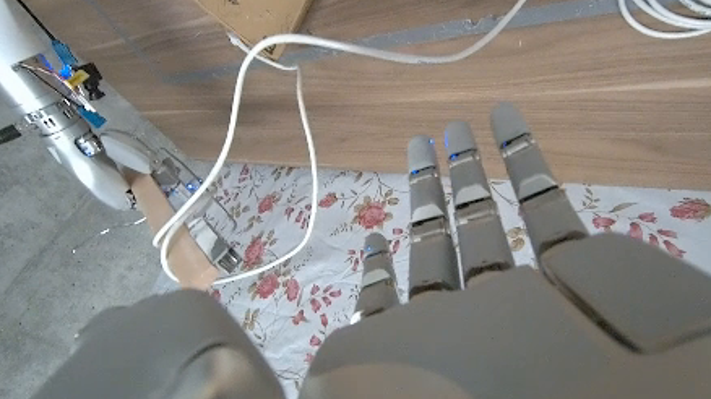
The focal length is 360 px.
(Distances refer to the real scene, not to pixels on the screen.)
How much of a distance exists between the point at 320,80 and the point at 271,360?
1.451 feet

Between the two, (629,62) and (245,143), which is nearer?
(629,62)

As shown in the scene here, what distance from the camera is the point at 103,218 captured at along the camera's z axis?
90.4cm

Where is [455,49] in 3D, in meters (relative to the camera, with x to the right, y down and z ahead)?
(0.124, -0.170, 0.439)

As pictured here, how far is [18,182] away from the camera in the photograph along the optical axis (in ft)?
2.541

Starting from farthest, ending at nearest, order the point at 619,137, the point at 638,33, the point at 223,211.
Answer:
the point at 223,211 > the point at 619,137 > the point at 638,33

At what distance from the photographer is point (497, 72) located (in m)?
0.441

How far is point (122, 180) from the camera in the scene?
1.542 ft

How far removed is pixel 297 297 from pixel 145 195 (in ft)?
1.023

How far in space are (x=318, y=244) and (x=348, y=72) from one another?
318mm

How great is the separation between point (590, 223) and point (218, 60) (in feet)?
2.110

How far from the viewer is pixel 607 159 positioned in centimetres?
47.5

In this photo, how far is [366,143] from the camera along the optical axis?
67.1 centimetres

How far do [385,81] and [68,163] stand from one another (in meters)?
0.410

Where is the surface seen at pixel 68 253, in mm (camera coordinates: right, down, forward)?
(-644, 113, 852)

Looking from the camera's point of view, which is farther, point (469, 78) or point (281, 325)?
point (281, 325)

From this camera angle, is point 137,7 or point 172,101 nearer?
point 137,7

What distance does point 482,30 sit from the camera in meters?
0.406

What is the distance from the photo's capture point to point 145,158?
18.28 inches

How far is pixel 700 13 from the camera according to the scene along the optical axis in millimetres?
303

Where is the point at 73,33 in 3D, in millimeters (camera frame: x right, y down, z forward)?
(-570, -311, 769)

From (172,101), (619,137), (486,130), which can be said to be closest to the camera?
(619,137)

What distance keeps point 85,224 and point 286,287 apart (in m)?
0.533
